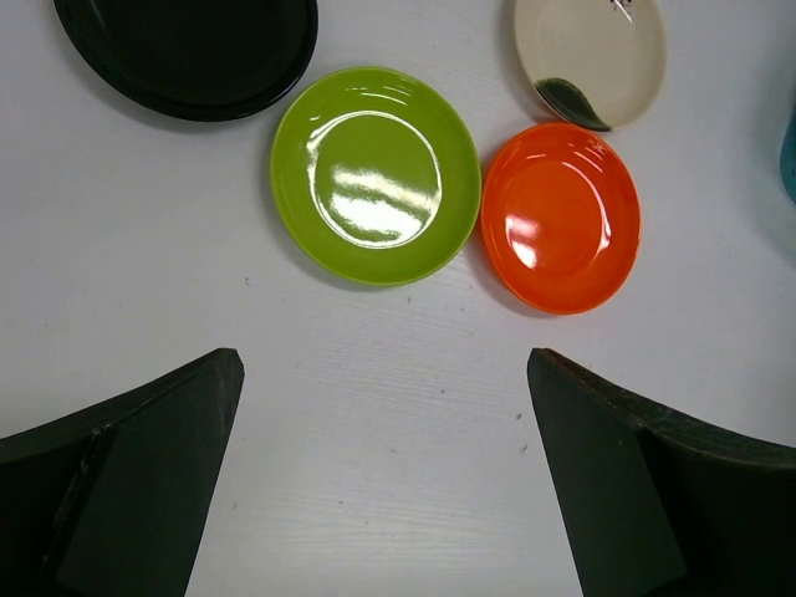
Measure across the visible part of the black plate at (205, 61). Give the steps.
Actual size: about 12.8 cm
Edge pixels: (86, 60), (309, 60)
Size in the image = 309 - 86 = 223 px
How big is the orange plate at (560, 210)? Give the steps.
Actual size: about 15.1 cm
Edge pixels: (560, 123), (560, 314)
Size in the image = 314 - 123 = 191 px
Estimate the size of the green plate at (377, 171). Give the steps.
Actual size: about 14.8 cm
Edge pixels: (376, 69), (376, 284)
Size in the image = 284 - 69 = 215 px
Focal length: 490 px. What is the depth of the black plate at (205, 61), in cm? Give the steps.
Distance = focal length * actual size / size in the image = 490 * 12.8 / 223 = 28.1 cm
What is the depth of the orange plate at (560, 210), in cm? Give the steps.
Distance = focal length * actual size / size in the image = 490 * 15.1 / 191 = 38.7 cm
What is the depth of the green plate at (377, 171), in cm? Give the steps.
Distance = focal length * actual size / size in the image = 490 * 14.8 / 215 = 33.7 cm
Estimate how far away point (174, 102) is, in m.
0.293
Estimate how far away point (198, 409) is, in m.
0.120
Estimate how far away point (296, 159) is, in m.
0.322
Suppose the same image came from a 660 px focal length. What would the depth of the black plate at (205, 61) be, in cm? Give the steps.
Distance = focal length * actual size / size in the image = 660 * 12.8 / 223 = 37.9 cm
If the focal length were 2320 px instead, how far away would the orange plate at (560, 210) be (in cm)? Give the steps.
Distance = focal length * actual size / size in the image = 2320 * 15.1 / 191 = 183.4 cm
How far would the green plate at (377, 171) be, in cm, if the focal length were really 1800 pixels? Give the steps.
Distance = focal length * actual size / size in the image = 1800 * 14.8 / 215 = 123.9 cm
